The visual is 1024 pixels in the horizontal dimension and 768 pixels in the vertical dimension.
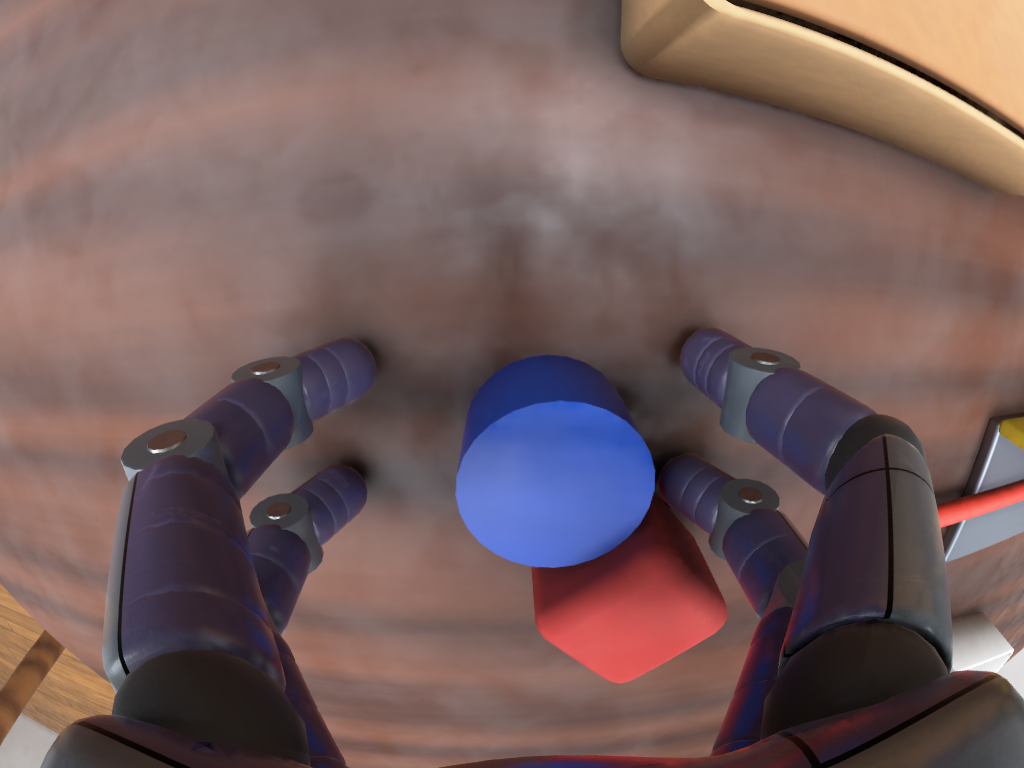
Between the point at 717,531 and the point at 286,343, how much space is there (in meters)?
0.148

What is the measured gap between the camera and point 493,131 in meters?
0.128

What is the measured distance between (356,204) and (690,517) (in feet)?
0.462

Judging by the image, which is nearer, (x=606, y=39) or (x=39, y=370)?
(x=606, y=39)

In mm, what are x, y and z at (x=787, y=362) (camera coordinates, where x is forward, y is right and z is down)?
(112, 69, -5)

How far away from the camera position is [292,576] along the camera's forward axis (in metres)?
0.117

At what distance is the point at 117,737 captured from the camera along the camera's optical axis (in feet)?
0.076

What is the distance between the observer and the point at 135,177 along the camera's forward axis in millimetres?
127

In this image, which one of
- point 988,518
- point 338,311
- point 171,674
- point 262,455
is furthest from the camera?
point 988,518

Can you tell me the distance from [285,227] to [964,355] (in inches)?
10.79

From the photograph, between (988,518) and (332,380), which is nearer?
(332,380)

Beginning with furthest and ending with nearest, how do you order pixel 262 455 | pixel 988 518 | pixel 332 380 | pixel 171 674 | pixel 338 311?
pixel 988 518 > pixel 338 311 > pixel 332 380 > pixel 262 455 > pixel 171 674

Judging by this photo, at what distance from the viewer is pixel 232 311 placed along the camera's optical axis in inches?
5.74

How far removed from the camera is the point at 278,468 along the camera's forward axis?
16.8 centimetres

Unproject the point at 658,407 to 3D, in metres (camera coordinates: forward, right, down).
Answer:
(0.161, 0.049, 0.008)

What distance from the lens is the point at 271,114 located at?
0.123 meters

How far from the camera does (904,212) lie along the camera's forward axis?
134 millimetres

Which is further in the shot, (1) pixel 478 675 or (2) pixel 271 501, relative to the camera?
(1) pixel 478 675

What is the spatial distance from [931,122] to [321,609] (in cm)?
28.4

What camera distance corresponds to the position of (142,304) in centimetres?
14.3

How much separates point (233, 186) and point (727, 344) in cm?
15.6

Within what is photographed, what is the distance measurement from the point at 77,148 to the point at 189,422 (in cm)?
14.0

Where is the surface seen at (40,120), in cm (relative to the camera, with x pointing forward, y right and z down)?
(11.3, -18.9, -10.5)
